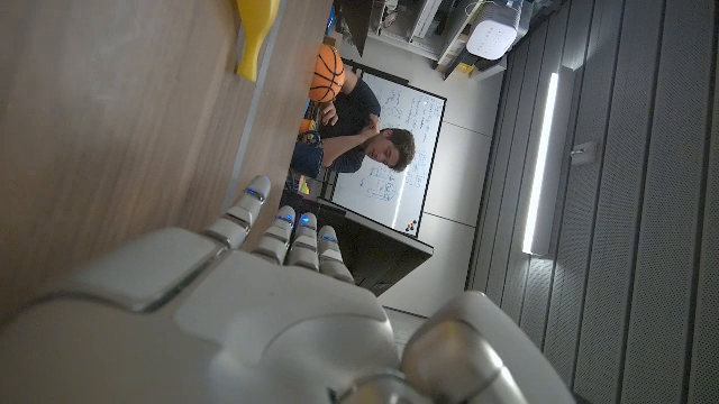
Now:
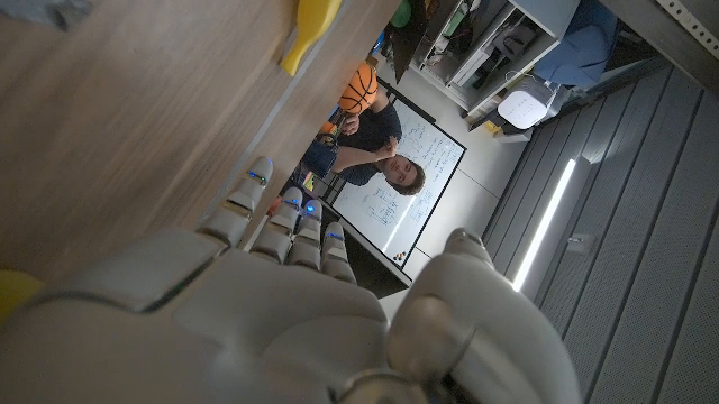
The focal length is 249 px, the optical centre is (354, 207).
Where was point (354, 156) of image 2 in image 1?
[340, 145]
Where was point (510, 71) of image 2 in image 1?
[469, 4]
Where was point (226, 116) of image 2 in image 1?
[196, 149]
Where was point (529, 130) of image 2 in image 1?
[503, 58]
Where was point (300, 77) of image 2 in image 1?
[263, 82]
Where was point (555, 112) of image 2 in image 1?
[525, 31]
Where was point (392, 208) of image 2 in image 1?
[391, 182]
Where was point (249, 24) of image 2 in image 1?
[186, 34]
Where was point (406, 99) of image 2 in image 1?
[373, 69]
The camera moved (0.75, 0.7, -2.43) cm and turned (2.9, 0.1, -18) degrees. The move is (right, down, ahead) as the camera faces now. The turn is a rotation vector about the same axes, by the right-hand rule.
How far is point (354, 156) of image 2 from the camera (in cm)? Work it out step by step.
Match in image 1: (340, 145)
Lens distortion: small
Without the rotation = (340, 145) rotated by (-2.9, -0.1, 18) degrees = (357, 157)
Parallax in x = 357 − 354 = 3 px, too small to triangulate
Depth by eye ≈ 128.2 cm
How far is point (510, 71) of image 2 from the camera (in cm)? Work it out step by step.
Match in image 1: (469, 4)
Lens distortion: small, but non-square pixels can throw off triangulation
Depth by eye ≈ 181.3 cm
